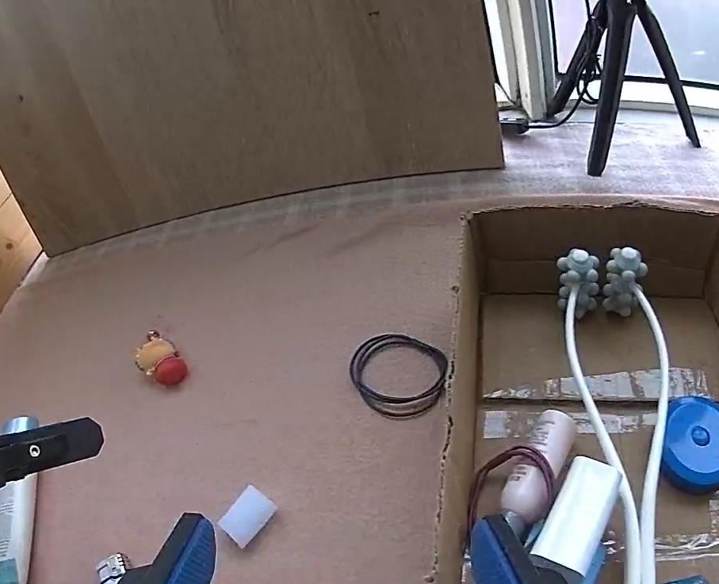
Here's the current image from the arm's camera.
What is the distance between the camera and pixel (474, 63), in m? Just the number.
0.362
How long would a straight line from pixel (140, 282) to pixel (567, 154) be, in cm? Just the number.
41.0
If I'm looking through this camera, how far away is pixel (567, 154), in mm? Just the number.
410
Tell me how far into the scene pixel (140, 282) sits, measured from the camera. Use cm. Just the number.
42.9
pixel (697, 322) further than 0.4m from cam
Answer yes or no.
no
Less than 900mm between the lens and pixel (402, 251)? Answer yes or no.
yes
